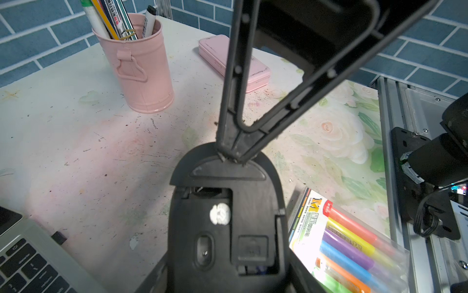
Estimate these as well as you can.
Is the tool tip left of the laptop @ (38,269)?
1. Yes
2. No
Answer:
2.
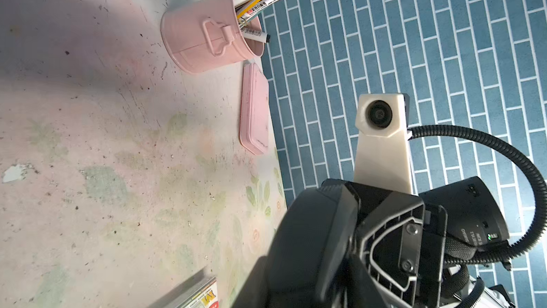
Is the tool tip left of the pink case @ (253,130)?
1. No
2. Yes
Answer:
1.
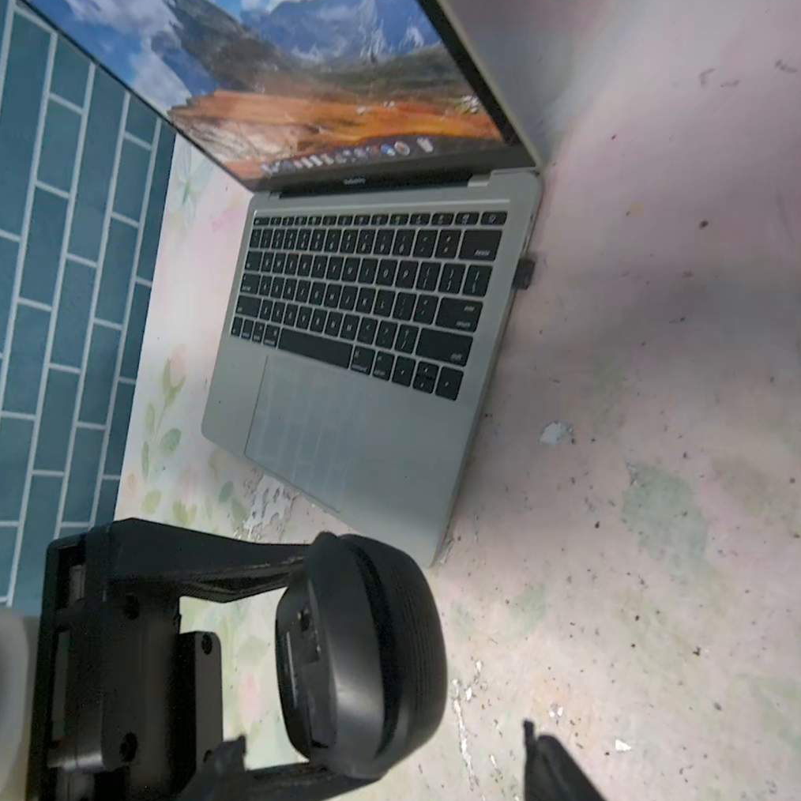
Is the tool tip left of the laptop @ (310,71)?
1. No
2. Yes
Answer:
1.
